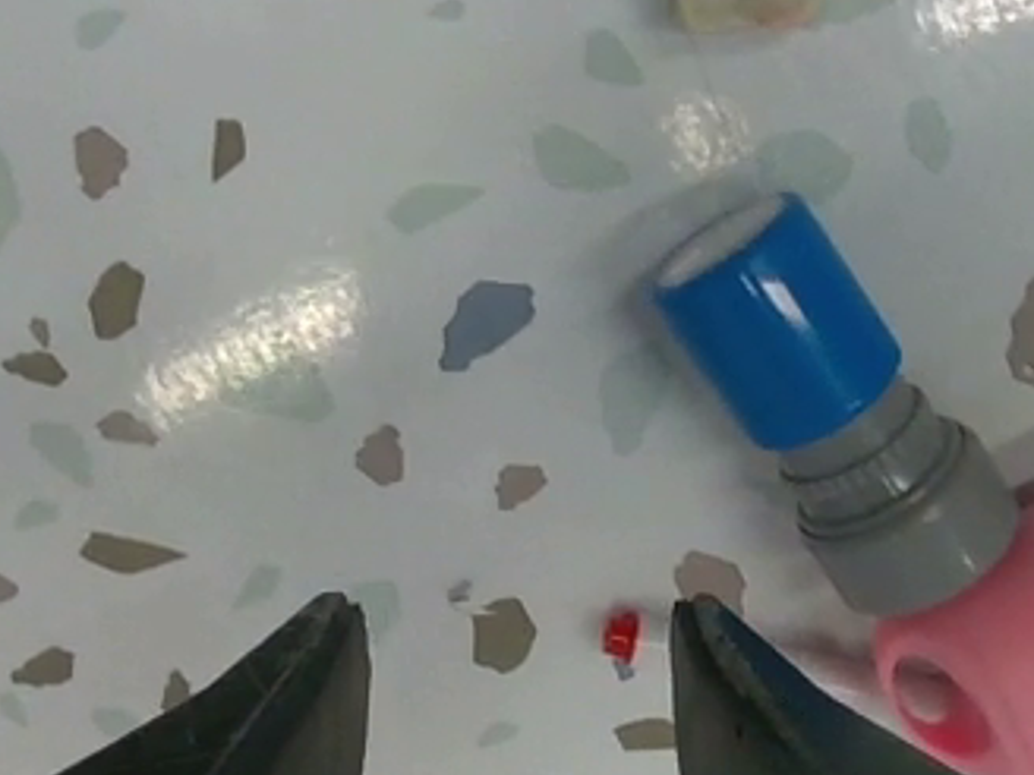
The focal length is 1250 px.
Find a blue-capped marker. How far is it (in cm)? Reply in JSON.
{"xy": [909, 511], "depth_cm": 18.8}
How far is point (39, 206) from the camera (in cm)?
19.9
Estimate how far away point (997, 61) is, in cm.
19.0
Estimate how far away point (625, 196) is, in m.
0.199
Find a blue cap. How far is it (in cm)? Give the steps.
Pixel: (761, 294)
Edges: (710, 224), (843, 423)
Size in the image = sqrt((843 - 710)**2 + (423 - 224)**2) = 239 px
Real size ~ 3.7 cm
Distance = focal length * real size / size in the image = 1250 * 3.7 / 239 = 19.4 cm
